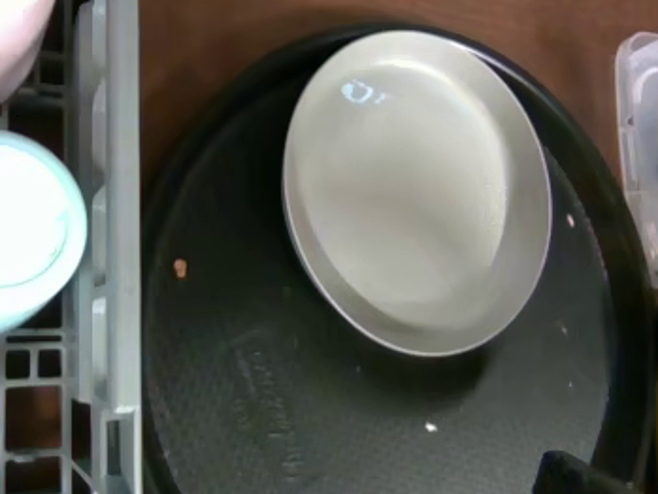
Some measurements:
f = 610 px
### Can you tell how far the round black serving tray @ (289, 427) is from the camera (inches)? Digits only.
12.7

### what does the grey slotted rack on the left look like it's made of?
It looks like moulded plastic.

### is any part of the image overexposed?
Yes, the top of the pale round item at the left edge is blown out to white.

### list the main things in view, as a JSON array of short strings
["white oval dish", "round black tray", "grey plastic rack or basket", "pale round item", "pinkish item", "clear plastic container", "brown wooden-looking surface", "small crumbs"]

